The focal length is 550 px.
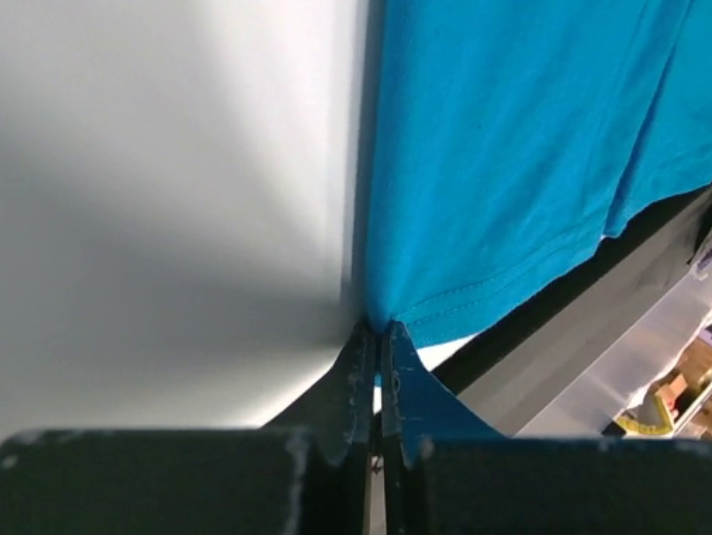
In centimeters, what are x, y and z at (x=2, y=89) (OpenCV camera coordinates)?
(-3.9, -2.0, 6.3)

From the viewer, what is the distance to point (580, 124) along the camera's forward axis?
15.5 centimetres

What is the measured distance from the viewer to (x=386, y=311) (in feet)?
0.468

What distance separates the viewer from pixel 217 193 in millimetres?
90

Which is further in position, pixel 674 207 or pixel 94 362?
pixel 674 207

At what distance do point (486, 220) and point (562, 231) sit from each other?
5.8cm

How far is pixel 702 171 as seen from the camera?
267mm

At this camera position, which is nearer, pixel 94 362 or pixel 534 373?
pixel 94 362

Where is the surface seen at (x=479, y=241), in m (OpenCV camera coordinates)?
(0.035, -0.008, 0.158)

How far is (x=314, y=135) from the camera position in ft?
0.317

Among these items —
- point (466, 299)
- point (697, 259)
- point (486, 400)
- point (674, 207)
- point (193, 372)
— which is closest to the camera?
point (193, 372)

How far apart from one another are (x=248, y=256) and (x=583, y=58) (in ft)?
0.317

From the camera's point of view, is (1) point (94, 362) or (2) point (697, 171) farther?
(2) point (697, 171)

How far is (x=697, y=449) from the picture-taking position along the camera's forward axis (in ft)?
0.106

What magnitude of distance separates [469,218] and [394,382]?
0.061 meters

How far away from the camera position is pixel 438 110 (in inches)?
4.31

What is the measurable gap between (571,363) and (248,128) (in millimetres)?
297

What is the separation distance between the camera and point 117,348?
9.6cm

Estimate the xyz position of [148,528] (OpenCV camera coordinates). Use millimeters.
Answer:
(-12, 15, 31)

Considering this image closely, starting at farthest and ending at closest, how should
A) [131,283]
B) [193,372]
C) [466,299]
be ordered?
[466,299] > [193,372] > [131,283]

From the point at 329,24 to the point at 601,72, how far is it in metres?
0.093

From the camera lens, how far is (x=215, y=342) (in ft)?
0.367

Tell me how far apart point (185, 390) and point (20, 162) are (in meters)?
0.060
